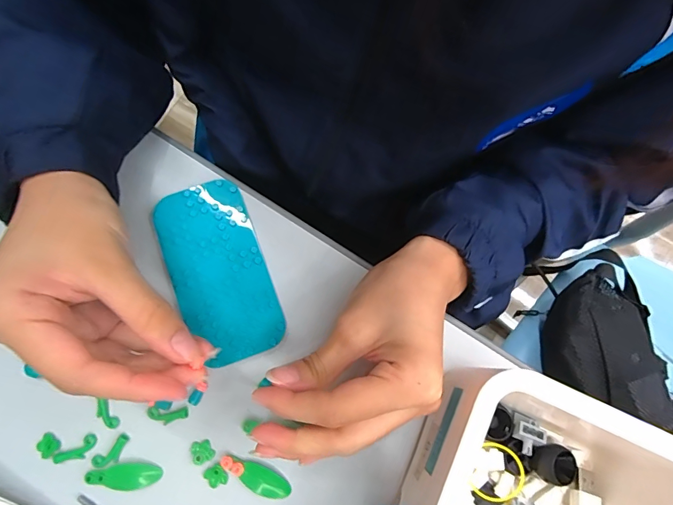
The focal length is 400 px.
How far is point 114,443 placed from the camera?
24.6 cm

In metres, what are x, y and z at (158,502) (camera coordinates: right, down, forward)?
(-0.112, 0.158, 0.239)

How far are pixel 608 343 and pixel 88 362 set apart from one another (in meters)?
0.547

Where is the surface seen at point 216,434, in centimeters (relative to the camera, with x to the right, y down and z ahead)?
(-7.9, 11.9, 25.1)

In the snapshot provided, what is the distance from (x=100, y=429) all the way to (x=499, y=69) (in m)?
0.319

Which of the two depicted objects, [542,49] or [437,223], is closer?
[542,49]

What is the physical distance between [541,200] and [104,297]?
0.904 ft

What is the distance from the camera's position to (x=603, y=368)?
0.465 meters

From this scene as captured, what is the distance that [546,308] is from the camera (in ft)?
1.802

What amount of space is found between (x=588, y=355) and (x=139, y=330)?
49.5cm

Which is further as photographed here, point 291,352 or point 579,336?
point 579,336

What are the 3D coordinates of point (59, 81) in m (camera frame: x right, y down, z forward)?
(-0.150, -0.091, 0.218)

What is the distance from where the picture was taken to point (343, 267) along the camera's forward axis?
0.281 metres

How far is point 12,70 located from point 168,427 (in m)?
0.227

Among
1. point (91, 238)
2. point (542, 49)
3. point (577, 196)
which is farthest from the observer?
point (577, 196)

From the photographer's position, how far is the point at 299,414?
183 millimetres

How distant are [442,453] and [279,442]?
0.084 meters

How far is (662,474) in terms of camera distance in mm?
197

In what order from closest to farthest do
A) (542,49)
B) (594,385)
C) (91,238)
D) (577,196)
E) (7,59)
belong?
1. (91,238)
2. (542,49)
3. (7,59)
4. (577,196)
5. (594,385)

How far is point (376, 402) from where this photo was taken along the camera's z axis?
0.596 feet

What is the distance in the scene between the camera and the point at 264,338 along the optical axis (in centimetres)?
26.1

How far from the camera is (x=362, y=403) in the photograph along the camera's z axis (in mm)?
182
